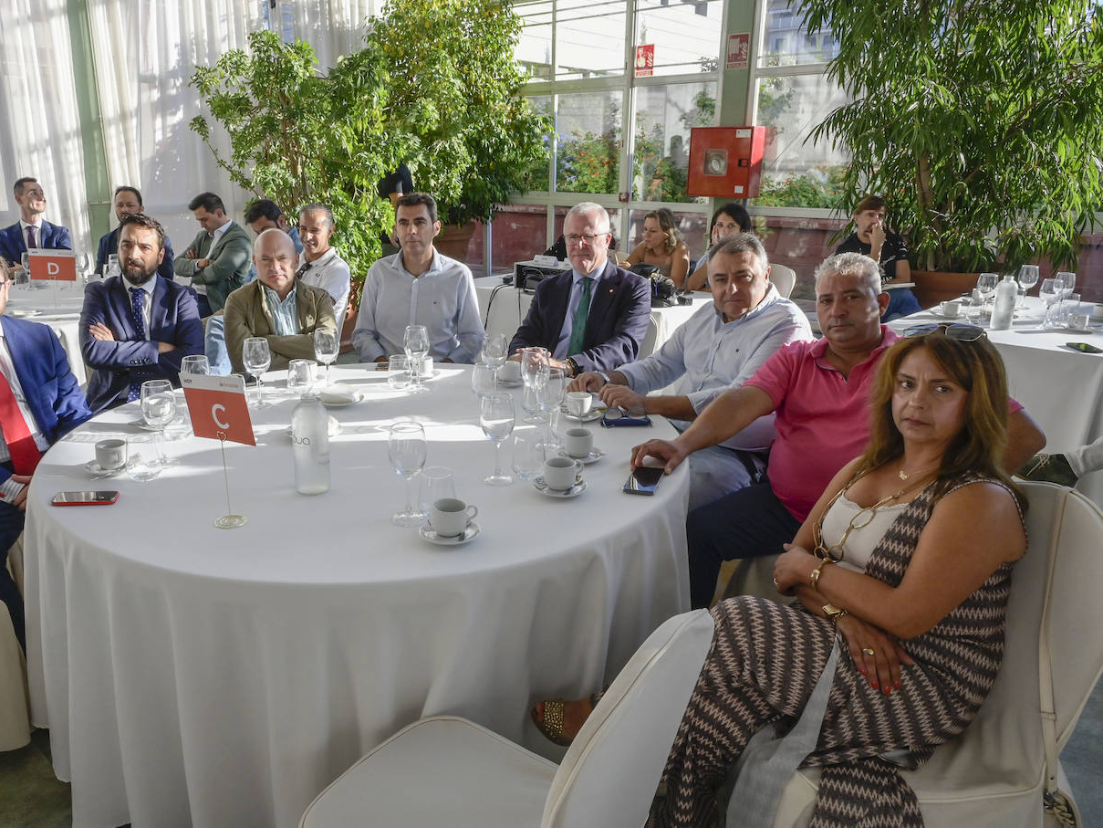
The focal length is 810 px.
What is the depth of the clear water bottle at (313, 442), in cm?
189.1
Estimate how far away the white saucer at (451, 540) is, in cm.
162.6
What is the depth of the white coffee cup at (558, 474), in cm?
186.1
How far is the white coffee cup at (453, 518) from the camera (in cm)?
161.7
